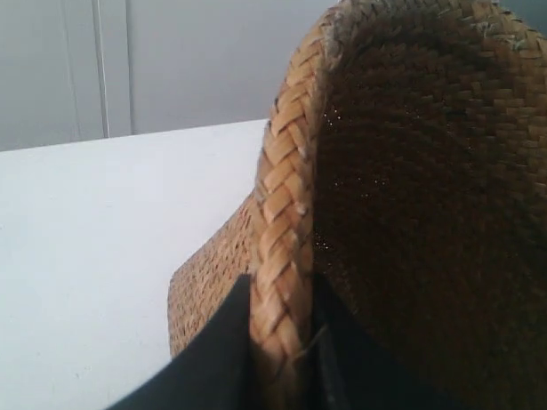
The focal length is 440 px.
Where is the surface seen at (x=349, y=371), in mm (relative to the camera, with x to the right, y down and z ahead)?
(12, 27, 73)

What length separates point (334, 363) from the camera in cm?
7.6

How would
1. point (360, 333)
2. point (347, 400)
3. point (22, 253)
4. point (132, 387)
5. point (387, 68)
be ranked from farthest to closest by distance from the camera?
point (22, 253) > point (132, 387) > point (387, 68) > point (360, 333) > point (347, 400)

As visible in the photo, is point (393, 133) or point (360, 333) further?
point (393, 133)

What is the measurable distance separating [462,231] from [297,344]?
185mm

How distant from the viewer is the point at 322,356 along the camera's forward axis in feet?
0.260

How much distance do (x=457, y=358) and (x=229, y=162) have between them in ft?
1.558

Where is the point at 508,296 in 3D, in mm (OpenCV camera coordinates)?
(118, 46, 224)

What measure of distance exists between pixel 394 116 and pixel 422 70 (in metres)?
0.027

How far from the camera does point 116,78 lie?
93.8cm

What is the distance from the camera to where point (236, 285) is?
10.7 centimetres

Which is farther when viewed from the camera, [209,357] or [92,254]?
[92,254]

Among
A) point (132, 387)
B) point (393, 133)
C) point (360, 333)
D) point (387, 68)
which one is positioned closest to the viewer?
point (360, 333)

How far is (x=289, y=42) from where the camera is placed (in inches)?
42.50

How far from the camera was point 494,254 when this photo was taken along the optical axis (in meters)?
0.230

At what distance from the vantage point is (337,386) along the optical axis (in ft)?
0.226

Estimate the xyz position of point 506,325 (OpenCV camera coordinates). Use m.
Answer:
(0.116, 0.060, 0.222)

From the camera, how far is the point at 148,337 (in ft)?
1.355

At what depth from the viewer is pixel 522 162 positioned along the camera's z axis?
0.208 m

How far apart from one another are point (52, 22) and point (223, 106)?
426mm

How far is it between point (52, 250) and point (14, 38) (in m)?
0.534

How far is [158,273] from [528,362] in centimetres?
35.5
